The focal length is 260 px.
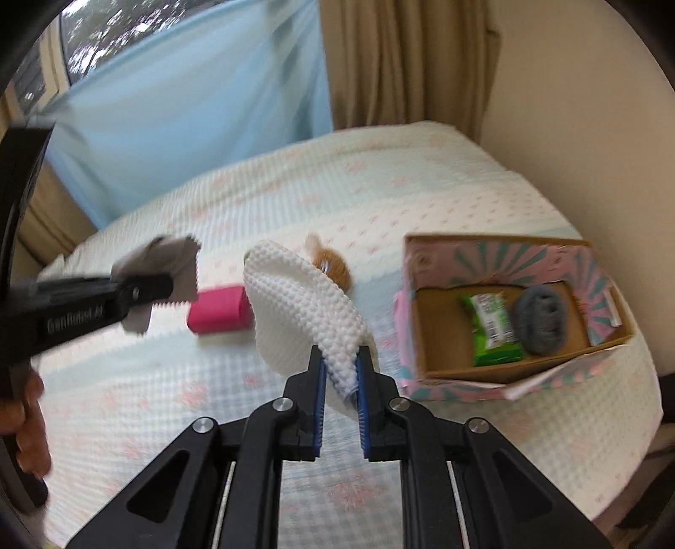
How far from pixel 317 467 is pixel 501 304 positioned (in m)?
0.298

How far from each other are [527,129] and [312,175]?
2.268 feet

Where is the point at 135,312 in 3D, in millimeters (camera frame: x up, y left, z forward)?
(-17, 129, 127)

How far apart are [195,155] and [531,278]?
3.594 ft

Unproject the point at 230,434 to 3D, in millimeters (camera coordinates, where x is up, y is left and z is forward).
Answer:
(-43, 31, 61)

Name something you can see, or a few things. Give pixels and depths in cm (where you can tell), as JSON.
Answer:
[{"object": "open pink box", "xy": [512, 320], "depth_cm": 28.6}, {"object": "white waffle cloth", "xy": [304, 312]}, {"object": "green packet", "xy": [491, 323], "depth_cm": 27.2}]

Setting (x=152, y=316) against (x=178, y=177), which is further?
(x=178, y=177)

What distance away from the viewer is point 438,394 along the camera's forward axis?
23.7cm

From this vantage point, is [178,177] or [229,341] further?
[178,177]

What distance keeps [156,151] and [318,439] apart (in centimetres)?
110.9

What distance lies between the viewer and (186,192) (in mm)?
620

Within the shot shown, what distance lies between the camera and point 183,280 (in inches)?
6.13

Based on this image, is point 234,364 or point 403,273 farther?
point 234,364

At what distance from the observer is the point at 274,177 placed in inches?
22.93

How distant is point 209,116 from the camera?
710mm

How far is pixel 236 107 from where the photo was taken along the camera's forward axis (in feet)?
2.360

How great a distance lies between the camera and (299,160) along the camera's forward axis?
1.948ft

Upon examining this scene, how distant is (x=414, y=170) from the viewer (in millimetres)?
554
